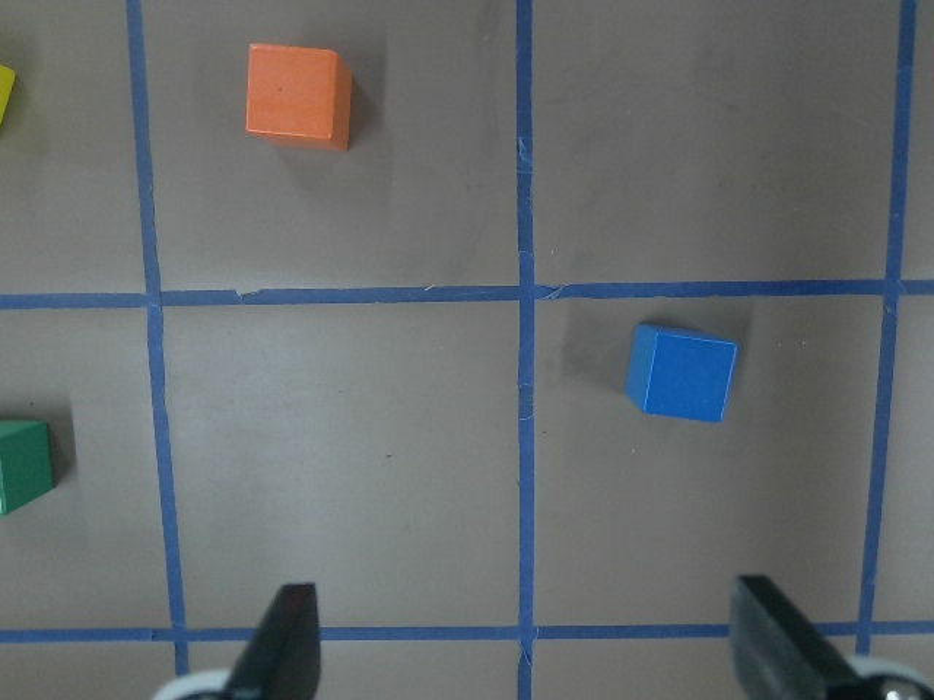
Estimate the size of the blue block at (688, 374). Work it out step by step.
Real size ≈ 6.2 cm
Opposite edges: (631, 365), (730, 382)
Apparent size = sqrt((730 - 631)^2 + (382 - 365)^2) = 100 px
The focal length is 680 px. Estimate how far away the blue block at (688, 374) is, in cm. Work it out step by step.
Depth = focal length * real size / apparent size = 680 * 6.2 / 100 = 42.2 cm
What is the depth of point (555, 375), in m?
0.45
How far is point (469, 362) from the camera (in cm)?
44.8
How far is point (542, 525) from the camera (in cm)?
46.4
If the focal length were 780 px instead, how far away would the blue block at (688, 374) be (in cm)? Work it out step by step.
Depth = focal length * real size / apparent size = 780 * 6.2 / 100 = 48.4 cm
